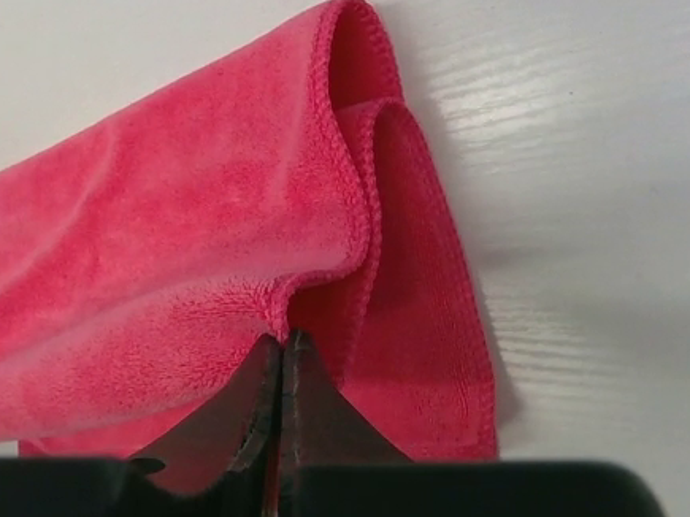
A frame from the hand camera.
From where the picture was taken, the surface at (352, 165) is about 7.2 inches away.
Of the surface at (330, 352) and the surface at (65, 208), the camera is closer to the surface at (330, 352).
From the camera's viewpoint, the closer of the surface at (498, 143) and the surface at (260, 305) is the surface at (260, 305).
Between the surface at (628, 409) and the surface at (176, 210), the greater distance from the camera belongs to the surface at (176, 210).
